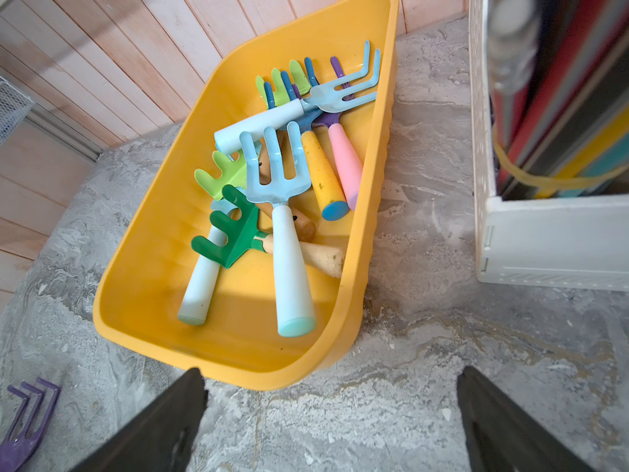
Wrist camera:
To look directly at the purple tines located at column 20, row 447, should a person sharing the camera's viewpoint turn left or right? Left.
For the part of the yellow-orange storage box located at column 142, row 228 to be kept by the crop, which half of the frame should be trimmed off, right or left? Right.
